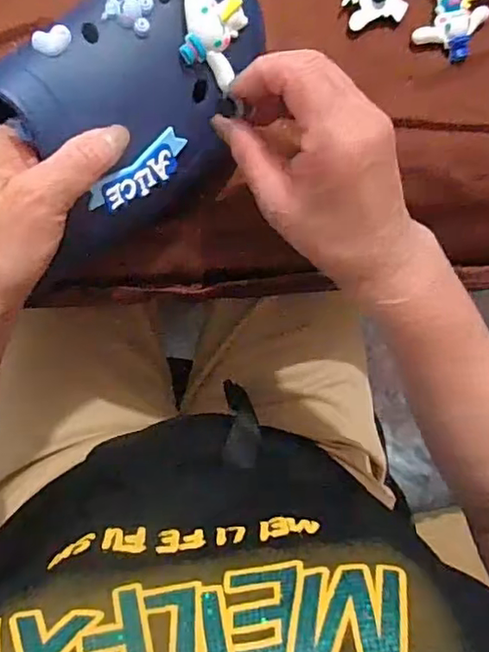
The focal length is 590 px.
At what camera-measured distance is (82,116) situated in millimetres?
277

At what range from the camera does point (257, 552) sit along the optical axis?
0.916 ft

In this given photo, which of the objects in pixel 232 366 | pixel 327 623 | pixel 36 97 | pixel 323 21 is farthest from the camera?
pixel 232 366

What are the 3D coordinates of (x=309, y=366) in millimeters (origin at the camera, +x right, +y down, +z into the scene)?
(53, 33, 494)

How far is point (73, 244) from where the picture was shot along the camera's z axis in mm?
357

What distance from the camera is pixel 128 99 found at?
0.291 m

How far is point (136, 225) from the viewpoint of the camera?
36.8 cm

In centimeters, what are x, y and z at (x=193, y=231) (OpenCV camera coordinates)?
(-3.3, -6.1, 37.2)

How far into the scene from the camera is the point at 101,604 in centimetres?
24.7

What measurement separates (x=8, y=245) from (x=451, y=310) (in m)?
0.225

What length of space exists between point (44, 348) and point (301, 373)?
0.209m

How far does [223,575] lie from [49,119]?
0.221 meters

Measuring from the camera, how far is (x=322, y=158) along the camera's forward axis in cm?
26.4

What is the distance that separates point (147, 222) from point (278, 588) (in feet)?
0.736

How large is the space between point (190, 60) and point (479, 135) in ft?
0.688

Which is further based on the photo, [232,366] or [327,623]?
[232,366]

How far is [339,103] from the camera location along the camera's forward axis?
0.872ft

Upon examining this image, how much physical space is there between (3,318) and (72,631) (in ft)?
0.471

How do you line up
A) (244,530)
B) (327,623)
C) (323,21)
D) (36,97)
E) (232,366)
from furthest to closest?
(232,366) → (323,21) → (244,530) → (36,97) → (327,623)

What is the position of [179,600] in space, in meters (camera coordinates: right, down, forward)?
(-0.028, 0.114, 0.248)

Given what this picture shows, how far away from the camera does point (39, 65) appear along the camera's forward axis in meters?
0.273

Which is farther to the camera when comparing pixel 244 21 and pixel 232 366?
pixel 232 366
